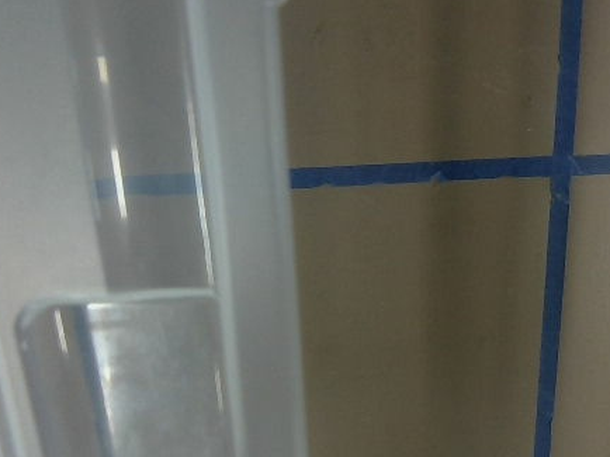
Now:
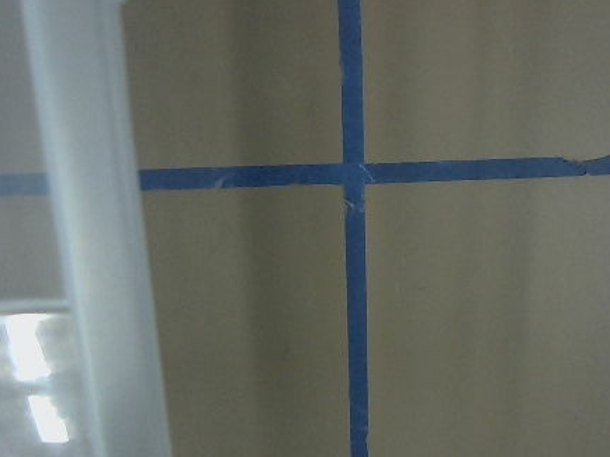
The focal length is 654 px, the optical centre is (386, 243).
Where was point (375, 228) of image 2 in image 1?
[578, 219]
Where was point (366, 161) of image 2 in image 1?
[575, 153]
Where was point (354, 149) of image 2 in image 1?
[565, 142]
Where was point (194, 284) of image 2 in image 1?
[402, 275]
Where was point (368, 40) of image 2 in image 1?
[587, 34]
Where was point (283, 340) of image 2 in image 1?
[480, 329]
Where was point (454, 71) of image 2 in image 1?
out of view
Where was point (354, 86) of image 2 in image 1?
[570, 80]
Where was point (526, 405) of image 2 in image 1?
out of view
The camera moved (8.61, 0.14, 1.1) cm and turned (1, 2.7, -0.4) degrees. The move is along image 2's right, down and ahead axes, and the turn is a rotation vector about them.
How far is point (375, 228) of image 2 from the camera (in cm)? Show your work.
Match in image 1: (578, 219)
Lens distortion: small
Without the rotation = (578, 219) rotated by (-1, -2.7, 0.4) degrees = (545, 232)
Disparity in x = 545 - 375 = 170 px
Pixels from centre = 545 - 386 = 159 px
Depth = (focal length * move right - pixels from centre * move ahead) / disparity = (654 * 8.61 - 159 * 1.1) / 170 = (5630.94 - 174.9) / 170 = 5456.04 / 170 = 32.1 cm
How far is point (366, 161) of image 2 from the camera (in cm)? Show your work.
Match in image 1: (575, 153)
Lens distortion: small
Without the rotation = (575, 153) rotated by (-1, -2.7, 0.4) degrees = (542, 167)
Disparity in x = 542 - 366 = 176 px
Pixels from centre = 542 - 386 = 156 px
Depth = (focal length * move right - pixels from centre * move ahead) / disparity = (654 * 8.61 - 156 * 1.1) / 176 = (5630.94 - 171.6) / 176 = 5459.34 / 176 = 31.0 cm
